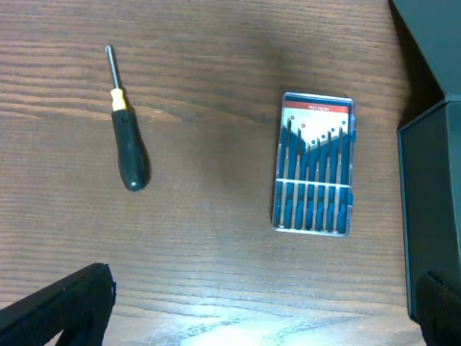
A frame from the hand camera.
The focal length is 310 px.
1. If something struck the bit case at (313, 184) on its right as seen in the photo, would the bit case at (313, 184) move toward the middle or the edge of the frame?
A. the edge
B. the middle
B
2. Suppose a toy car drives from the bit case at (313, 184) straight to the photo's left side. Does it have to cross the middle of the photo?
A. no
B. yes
B
